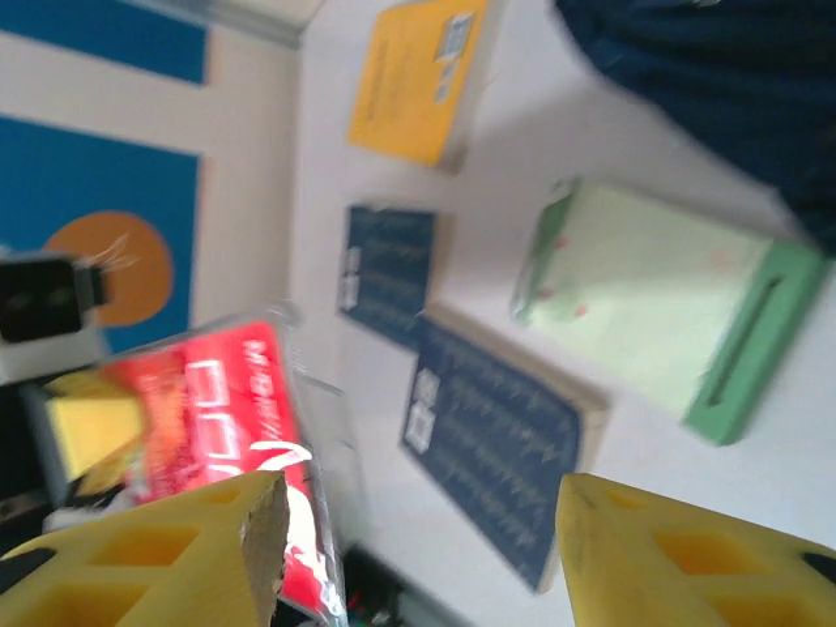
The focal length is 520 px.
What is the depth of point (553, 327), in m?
0.313
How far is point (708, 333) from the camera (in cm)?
23.2
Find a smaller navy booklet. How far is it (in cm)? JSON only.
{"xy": [387, 273], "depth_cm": 50.5}
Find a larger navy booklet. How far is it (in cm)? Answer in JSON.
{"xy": [497, 444], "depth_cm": 35.5}
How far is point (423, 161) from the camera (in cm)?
45.1
